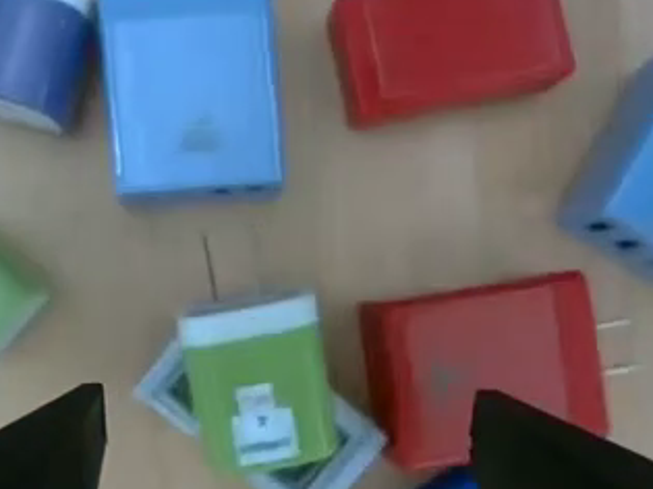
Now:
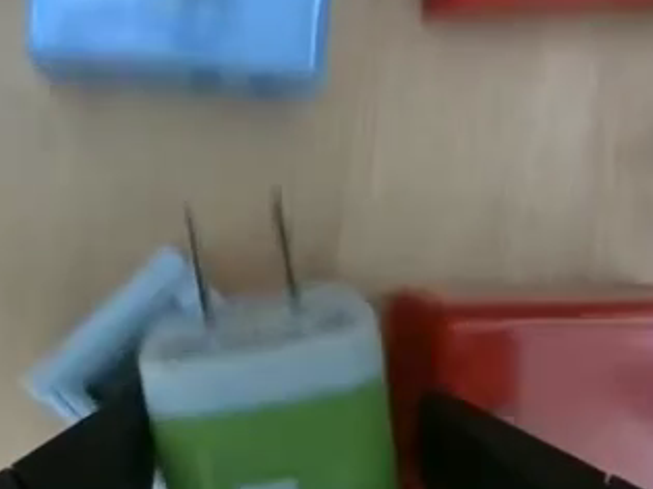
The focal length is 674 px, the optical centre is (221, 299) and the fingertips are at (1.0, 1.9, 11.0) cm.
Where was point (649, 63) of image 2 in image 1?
[506, 134]
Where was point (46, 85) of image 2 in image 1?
[124, 211]
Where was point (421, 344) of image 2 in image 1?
[375, 330]
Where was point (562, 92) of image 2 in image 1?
[453, 162]
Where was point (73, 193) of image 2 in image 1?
[148, 274]
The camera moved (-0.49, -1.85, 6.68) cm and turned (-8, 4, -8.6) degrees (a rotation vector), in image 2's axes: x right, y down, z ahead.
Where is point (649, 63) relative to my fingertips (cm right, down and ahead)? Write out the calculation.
Match in image 1: (506, 134)
Lens distortion: small
With the camera's turn undone = (506, 134) rotated by (8, -4, 8.6) degrees = (491, 79)
Disparity in x = 491 - 649 = -158 px
Pixels from centre = 491 - 221 = 270 px
Depth = (focal length * move right - pixels from centre * move ahead) / disparity = (674 * (-0.49) - 270 * 6.68) / (-158) = (-330.26 - 1803.6) / (-158) = -2133.86 / (-158) = 13.5 cm
Right of the camera = (x - centre x) * depth / focal length = (649 - 221) * 13.5 / 674 = 8.6 cm
Down from the camera = (y - centre y) * depth / focal length = (63 - 299) * 13.5 / 674 = -4.7 cm
Offset = (right, down, depth) - fingertips = (8.6, -4.7, 13.5) - (1.0, 1.9, 11.0) = (7.6, -6.6, 2.5) cm
If I closed now, would that point be between the fingertips? no
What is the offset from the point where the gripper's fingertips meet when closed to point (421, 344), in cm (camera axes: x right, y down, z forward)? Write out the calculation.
Match in image 1: (375, 330)
Lens distortion: small
With the camera's turn undone = (375, 330) rotated by (8, -4, 8.6) degrees = (327, 255)
Disparity in x = 327 - 421 = -94 px
Pixels from centre = 327 - 221 = 106 px
Depth = (focal length * move right - pixels from centre * move ahead) / disparity = (674 * (-0.49) - 106 * 6.68) / (-94) = (-330.26 - 708.08) / (-94) = -1038.34 / (-94) = 11.0 cm
Right of the camera = (x - centre x) * depth / focal length = (421 - 221) * 11.0 / 674 = 3.3 cm
Down from the camera = (y - centre y) * depth / focal length = (344 - 299) * 11.0 / 674 = 0.7 cm
Offset = (right, down, depth) - fingertips = (3.3, 0.7, 11.0) - (1.0, 1.9, 11.0) = (2.3, -1.2, 0.0) cm
If I closed now, would that point be between the fingertips? maybe
